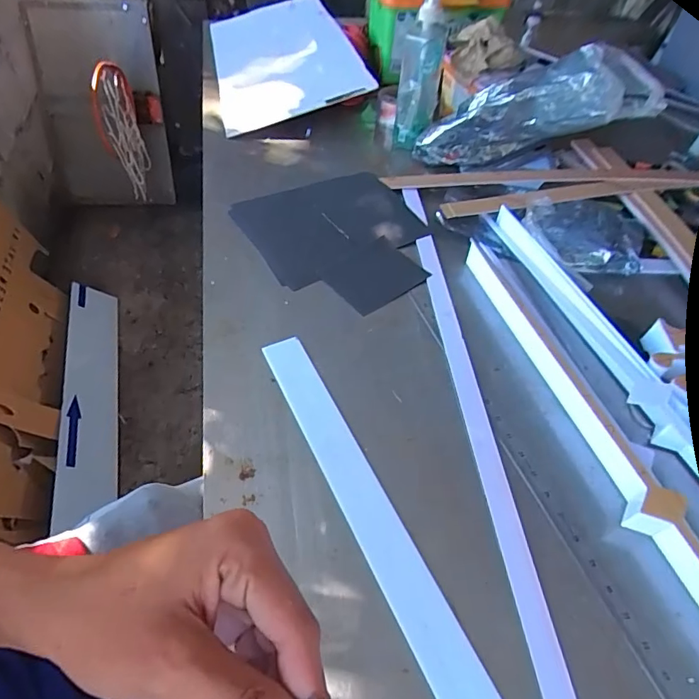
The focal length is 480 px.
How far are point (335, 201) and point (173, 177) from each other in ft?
5.887

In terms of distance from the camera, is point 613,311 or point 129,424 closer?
point 613,311

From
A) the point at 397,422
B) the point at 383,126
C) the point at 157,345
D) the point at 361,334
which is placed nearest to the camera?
the point at 397,422

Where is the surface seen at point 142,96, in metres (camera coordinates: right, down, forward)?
(-0.888, -1.081, 2.045)

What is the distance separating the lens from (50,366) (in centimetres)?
145.3

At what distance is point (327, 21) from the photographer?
1330mm

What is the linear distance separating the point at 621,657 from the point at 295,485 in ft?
1.162

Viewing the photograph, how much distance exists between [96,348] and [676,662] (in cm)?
184.3

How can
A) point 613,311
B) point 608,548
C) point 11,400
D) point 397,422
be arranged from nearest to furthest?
1. point 608,548
2. point 397,422
3. point 613,311
4. point 11,400

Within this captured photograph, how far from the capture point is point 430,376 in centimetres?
61.6

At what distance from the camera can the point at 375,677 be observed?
0.416m

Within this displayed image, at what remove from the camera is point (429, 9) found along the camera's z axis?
0.848 meters

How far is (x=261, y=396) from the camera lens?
1.977 feet

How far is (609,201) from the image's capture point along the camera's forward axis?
855 millimetres

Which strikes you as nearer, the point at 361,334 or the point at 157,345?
the point at 361,334

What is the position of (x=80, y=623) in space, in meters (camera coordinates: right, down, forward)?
(-0.098, 0.100, 0.174)

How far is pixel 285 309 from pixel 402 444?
26.1cm

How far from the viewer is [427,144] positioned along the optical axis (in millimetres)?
933

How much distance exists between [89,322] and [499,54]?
1.566 meters

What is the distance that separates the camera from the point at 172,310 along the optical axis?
174.9 centimetres

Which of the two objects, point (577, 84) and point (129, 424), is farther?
point (129, 424)

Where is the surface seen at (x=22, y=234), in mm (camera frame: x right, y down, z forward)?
(-1133, -398, 1656)

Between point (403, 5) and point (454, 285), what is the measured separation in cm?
69.5
